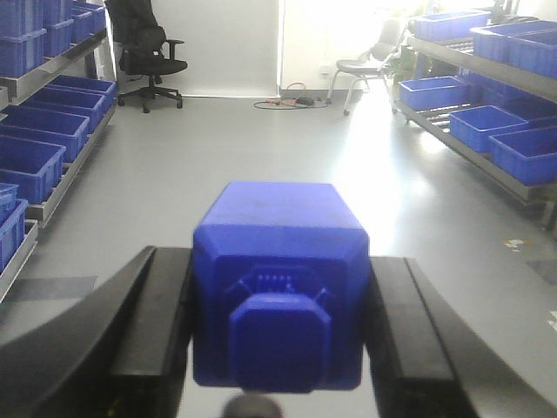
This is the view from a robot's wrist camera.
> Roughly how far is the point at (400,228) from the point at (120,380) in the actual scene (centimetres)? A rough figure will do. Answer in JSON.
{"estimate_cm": 223}
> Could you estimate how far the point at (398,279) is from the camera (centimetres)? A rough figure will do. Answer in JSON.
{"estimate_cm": 10}
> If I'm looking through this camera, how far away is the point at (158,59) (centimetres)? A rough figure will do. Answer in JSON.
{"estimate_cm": 393}
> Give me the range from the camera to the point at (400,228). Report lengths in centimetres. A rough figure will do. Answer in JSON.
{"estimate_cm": 218}
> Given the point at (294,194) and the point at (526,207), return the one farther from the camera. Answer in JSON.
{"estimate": "point at (526,207)"}
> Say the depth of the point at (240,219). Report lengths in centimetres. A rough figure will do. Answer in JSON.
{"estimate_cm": 10}
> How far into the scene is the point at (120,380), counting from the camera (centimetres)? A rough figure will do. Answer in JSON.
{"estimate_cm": 7}
